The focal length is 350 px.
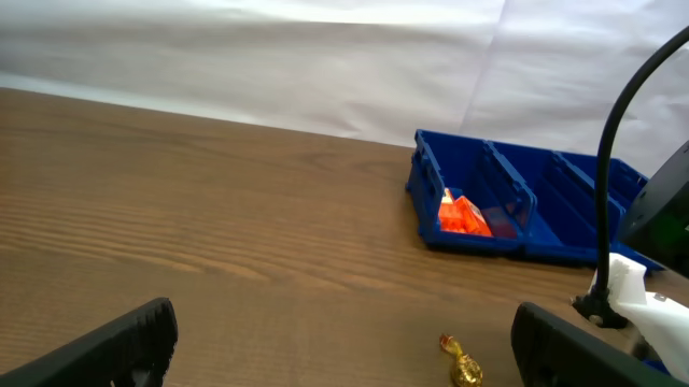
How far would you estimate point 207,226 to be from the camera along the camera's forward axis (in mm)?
367

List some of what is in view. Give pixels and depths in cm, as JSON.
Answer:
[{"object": "tray", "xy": [517, 210], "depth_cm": 36.8}]

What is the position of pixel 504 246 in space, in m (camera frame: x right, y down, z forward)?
(0.176, 0.055, 0.365)

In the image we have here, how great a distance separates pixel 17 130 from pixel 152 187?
244 mm

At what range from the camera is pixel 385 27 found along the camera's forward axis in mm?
509

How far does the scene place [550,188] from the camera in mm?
457

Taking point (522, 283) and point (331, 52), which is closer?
point (522, 283)

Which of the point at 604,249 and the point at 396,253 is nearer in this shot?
the point at 604,249

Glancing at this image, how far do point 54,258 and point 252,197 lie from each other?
0.643ft

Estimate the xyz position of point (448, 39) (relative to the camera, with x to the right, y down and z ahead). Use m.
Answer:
(0.164, -0.229, 0.512)

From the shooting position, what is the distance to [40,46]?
0.548 meters

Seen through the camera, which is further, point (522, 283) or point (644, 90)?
point (644, 90)

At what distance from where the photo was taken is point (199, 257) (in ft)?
1.082

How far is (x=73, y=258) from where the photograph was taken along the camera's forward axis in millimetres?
306

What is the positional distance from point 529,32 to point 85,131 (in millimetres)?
660

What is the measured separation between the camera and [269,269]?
329mm

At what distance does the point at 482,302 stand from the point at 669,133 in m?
0.533

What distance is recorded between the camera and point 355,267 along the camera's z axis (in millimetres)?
348
